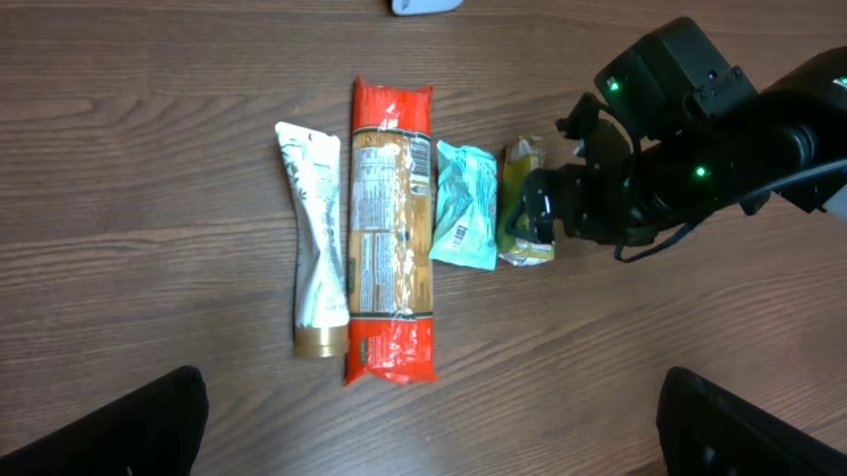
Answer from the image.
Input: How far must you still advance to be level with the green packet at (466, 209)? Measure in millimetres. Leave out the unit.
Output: 339
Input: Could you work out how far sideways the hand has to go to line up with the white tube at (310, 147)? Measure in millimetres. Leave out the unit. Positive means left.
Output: 107
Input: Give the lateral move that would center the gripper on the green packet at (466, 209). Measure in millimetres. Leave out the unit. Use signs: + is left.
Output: -43
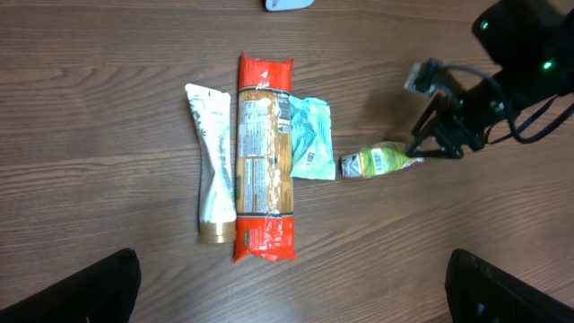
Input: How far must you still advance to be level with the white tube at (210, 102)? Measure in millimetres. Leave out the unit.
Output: 323
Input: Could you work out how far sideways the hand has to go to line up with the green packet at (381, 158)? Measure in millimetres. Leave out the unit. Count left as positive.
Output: -143
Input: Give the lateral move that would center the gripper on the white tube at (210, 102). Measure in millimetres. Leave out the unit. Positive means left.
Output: 106
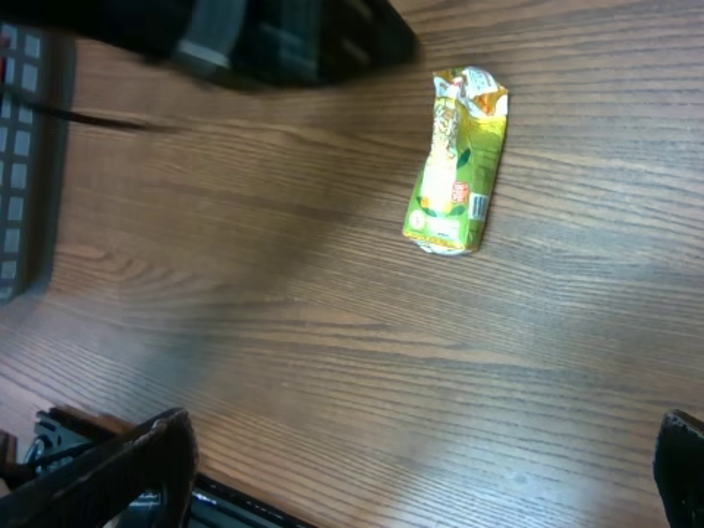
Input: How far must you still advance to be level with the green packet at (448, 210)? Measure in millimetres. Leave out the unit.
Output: 265
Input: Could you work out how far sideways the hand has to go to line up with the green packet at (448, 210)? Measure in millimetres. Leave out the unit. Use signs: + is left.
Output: -17
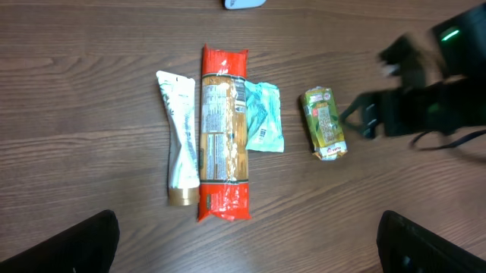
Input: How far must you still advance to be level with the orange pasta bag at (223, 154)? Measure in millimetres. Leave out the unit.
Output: 281
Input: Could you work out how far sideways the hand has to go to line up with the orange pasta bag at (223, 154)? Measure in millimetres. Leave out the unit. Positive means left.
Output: 33
